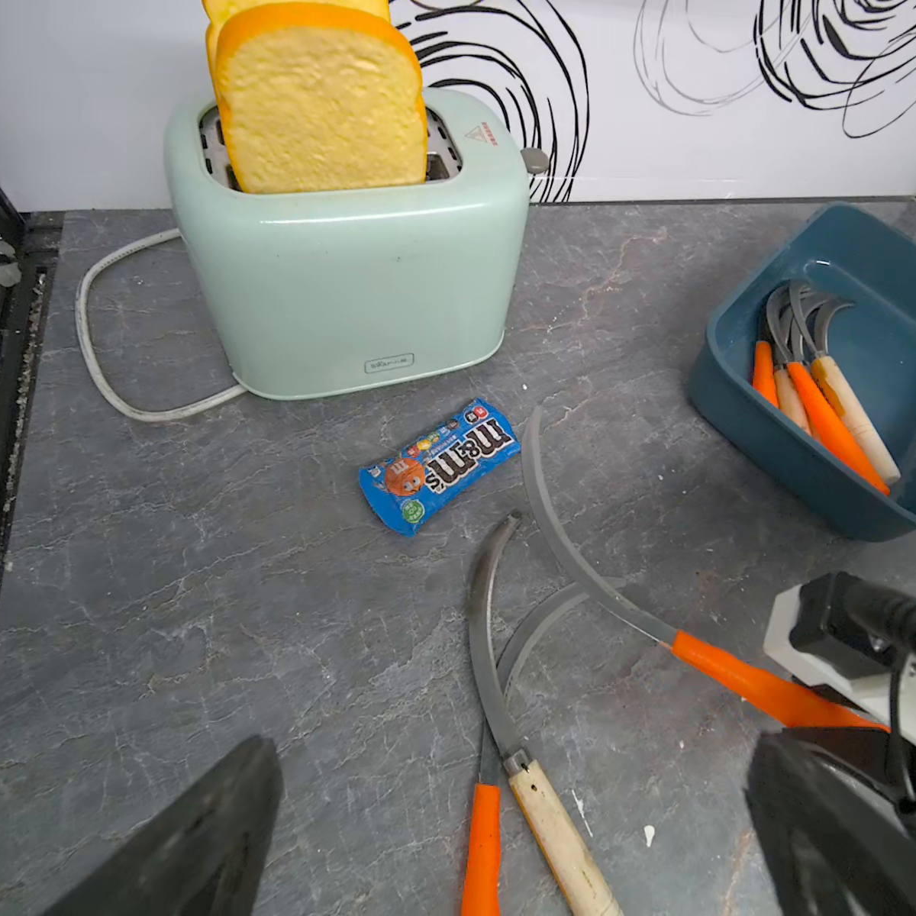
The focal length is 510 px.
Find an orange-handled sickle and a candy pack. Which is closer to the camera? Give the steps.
Orange-handled sickle: at (484, 847), depth ≈ 29.1 cm
Candy pack: at (453, 456), depth ≈ 40.2 cm
Compare the depths: 29.1 < 40.2
Closer to the camera: orange-handled sickle
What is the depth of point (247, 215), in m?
0.280
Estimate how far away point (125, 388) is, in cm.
39.4
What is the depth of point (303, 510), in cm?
37.6
